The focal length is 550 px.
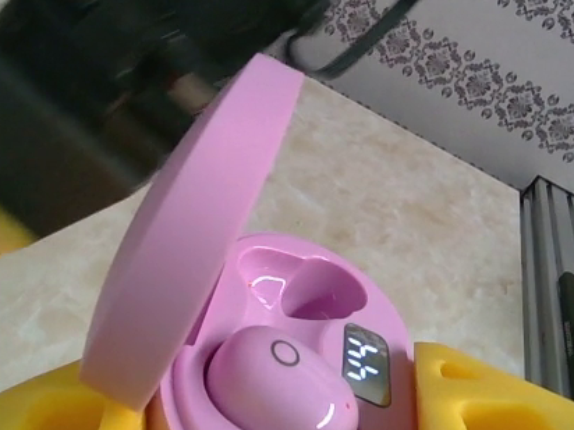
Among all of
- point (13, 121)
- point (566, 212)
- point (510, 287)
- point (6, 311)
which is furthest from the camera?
point (566, 212)

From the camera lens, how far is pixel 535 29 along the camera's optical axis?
0.65 meters

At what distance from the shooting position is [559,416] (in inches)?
2.70

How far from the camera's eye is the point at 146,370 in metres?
0.06

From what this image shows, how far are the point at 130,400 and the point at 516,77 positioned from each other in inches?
28.21

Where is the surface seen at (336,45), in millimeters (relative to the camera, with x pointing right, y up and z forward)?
(68, 234, 741)

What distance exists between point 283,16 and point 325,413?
131 mm

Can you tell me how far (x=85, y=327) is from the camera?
318mm

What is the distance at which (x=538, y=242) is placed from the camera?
0.61 metres

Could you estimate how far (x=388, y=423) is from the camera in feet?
0.26

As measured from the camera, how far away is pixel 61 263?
34.3 centimetres

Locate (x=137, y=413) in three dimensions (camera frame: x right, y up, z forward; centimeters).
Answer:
(-1.8, -2.4, 6.9)

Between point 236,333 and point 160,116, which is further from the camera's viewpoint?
point 160,116

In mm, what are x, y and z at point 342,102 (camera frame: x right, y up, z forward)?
(69, 141, 677)

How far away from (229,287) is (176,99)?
79 mm

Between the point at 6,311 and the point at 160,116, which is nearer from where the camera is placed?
the point at 160,116

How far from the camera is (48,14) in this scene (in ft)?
0.48

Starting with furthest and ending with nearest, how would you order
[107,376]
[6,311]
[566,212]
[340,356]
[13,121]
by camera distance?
[566,212] → [6,311] → [13,121] → [340,356] → [107,376]

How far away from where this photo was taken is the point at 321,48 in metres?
0.75

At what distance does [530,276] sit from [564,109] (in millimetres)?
259

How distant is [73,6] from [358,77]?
25.20 inches

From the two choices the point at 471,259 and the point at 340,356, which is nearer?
the point at 340,356

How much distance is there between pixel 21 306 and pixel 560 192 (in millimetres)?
661
